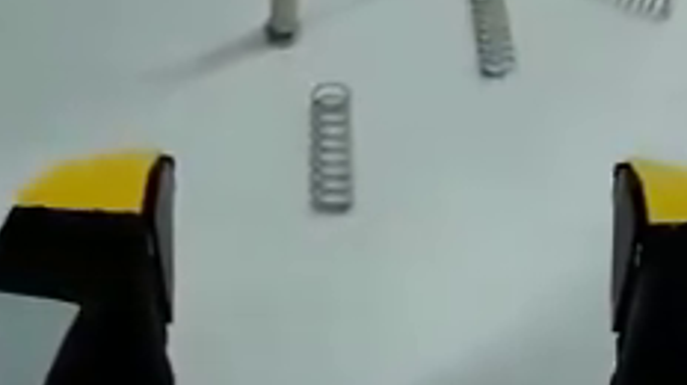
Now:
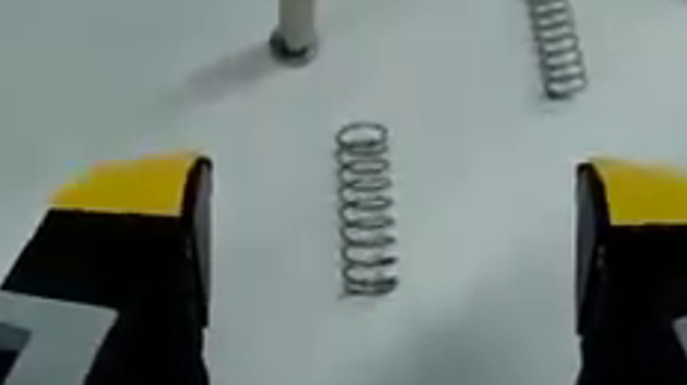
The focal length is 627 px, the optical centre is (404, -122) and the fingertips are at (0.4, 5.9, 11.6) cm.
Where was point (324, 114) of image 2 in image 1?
[302, 82]
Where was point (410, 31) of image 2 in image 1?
[374, 22]
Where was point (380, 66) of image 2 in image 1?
[348, 48]
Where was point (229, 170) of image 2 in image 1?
[196, 157]
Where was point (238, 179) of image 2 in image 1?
[226, 143]
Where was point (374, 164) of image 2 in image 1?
[340, 117]
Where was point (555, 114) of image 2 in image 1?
[491, 88]
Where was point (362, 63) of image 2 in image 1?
[334, 46]
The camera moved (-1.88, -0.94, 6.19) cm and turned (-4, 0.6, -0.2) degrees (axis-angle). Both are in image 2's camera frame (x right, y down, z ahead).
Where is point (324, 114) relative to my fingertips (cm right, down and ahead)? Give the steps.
In image 1: (302, 82)
Lens distortion: large, but it mostly cancels out here
Without the rotation = (302, 82) rotated by (4, -0.6, 0.2) degrees = (297, 35)
Disparity in y = 35 - 114 = -79 px
Pixels from centre = 35 - (-122) = 157 px
Depth = (focal length · move down - pixels from centre · move ahead) / disparity = (627 · (-0.94) - 157 · 6.19) / (-79) = (-589.38 - 971.83) / (-79) = -1561.21 / (-79) = 19.8 cm
Right of the camera ≈ -2.7 cm
Down from the camera ≈ 7.8 cm
Offset = (right, down, depth) - fingertips = (-2.7, 7.8, 19.8) - (0.4, 5.9, 11.6) = (-3.1, 1.9, 8.2) cm
Would the fingertips close on that exact spot? no
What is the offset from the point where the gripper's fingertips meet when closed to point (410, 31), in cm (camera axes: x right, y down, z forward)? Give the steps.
In image 1: (374, 22)
Lens distortion: small
Without the rotation = (374, 22) rotated by (4, -0.6, 0.2) degrees = (367, -23)
Disparity in y = -23 - 31 = -54 px
Pixels from centre = -23 - (-122) = 99 px
Depth = (focal length · move down - pixels from centre · move ahead) / disparity = (627 · (-0.94) - 99 · 6.19) / (-54) = (-589.38 - 612.81) / (-54) = -1202.19 / (-54) = 22.3 cm
Right of the camera = (x - centre x) · depth / focal length = (410 - 404) · 22.3 / 627 = 0.2 cm
Down from the camera = (y - centre y) · depth / focal length = (31 - (-122)) · 22.3 / 627 = 5.4 cm
Offset = (right, down, depth) - fingertips = (0.2, 5.4, 22.3) - (0.4, 5.9, 11.6) = (-0.2, -0.5, 10.7) cm
Would the fingertips close on that exact spot? no
